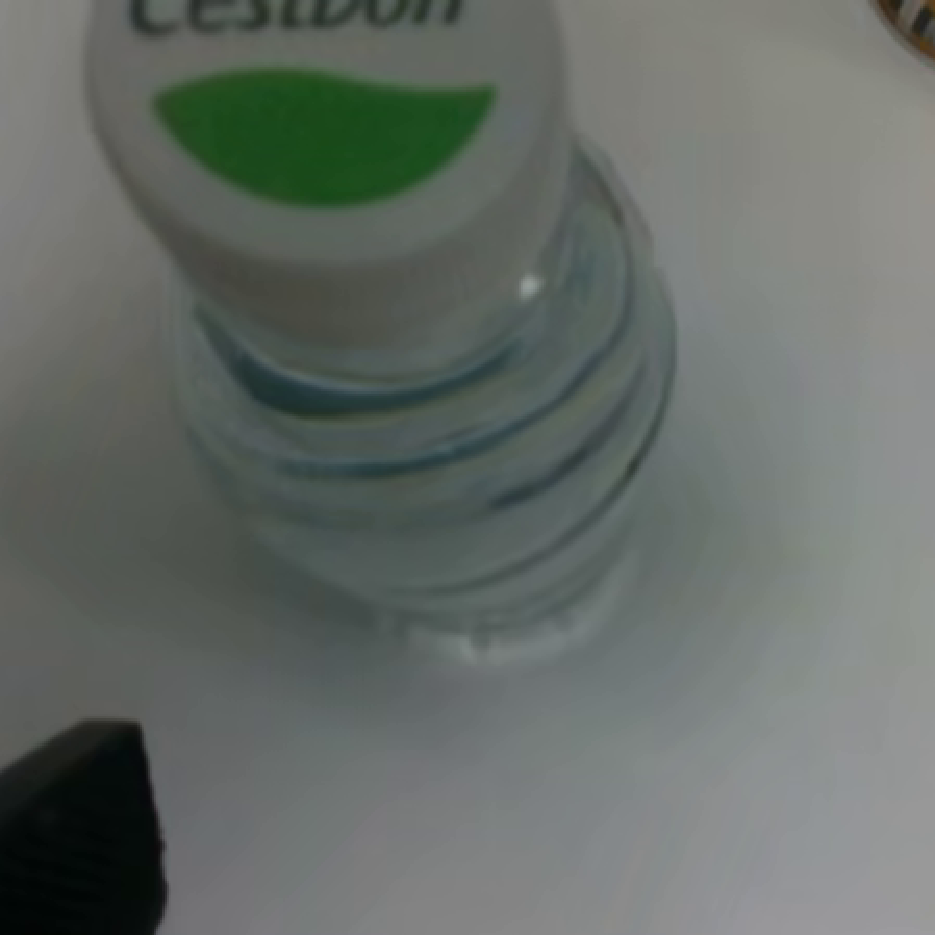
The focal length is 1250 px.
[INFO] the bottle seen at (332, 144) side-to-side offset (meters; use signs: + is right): -0.024
